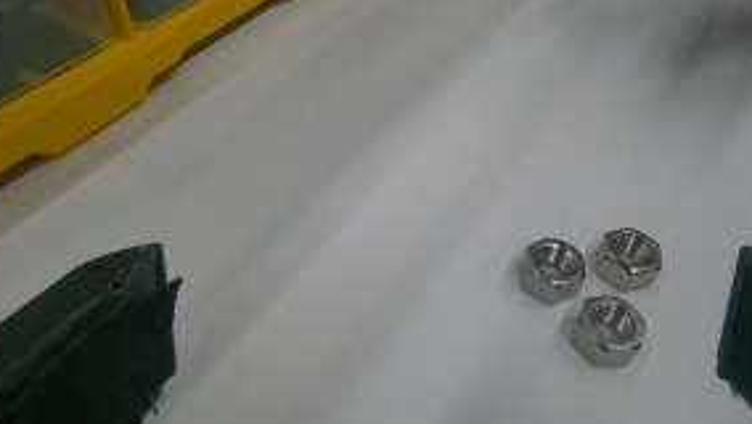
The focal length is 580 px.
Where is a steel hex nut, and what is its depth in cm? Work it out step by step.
Location: (631, 258)
Edges: (597, 259), (660, 259)
Size in the image = 660 - 597 = 63 px
Physical size ≈ 2.3 cm
Depth = focal length · physical size / size in the image = 580 · 2.3 / 63 = 21.2 cm
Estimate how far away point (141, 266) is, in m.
0.081
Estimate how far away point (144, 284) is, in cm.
8.1
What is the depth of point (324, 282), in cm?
21.2
